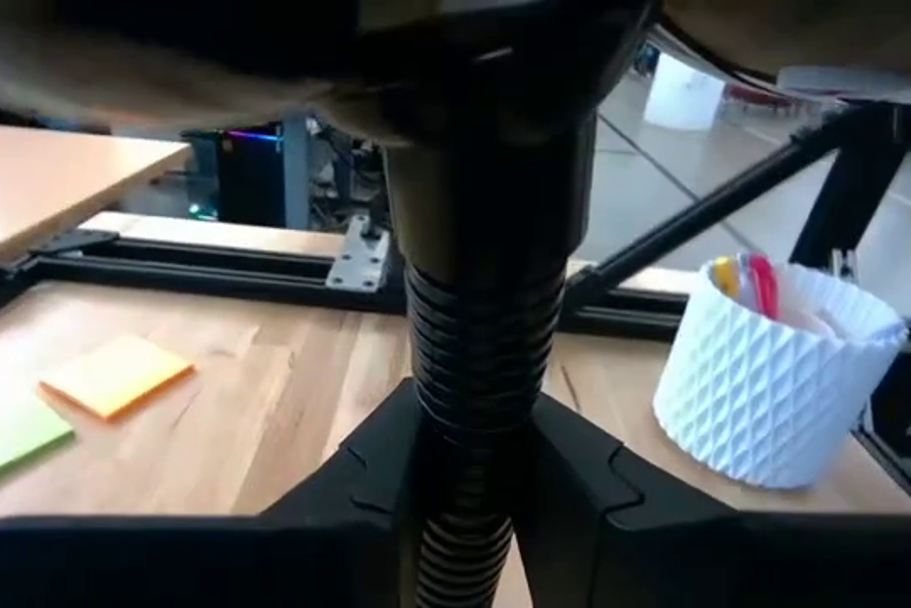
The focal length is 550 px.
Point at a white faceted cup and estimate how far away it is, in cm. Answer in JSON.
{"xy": [770, 380], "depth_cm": 32.7}
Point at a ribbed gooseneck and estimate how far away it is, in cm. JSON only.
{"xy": [478, 365], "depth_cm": 7.4}
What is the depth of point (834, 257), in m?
0.460
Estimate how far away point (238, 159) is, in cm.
210.5
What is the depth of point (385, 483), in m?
0.064
